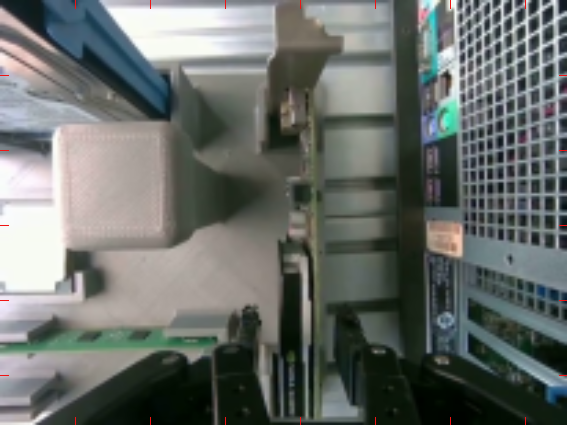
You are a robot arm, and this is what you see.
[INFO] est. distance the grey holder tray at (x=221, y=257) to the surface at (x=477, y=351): 159 mm
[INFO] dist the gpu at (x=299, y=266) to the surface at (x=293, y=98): 67 mm
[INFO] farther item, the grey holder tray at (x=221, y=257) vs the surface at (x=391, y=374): The grey holder tray at (x=221, y=257)
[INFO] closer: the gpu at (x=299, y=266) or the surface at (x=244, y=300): The gpu at (x=299, y=266)
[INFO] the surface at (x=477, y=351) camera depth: 195 mm
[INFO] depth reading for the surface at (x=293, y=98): 136 mm
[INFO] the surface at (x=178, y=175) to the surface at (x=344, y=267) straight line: 165 mm
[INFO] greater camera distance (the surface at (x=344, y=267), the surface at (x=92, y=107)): The surface at (x=344, y=267)
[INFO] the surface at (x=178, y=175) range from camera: 79 mm
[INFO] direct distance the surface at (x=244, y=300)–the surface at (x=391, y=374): 142 mm
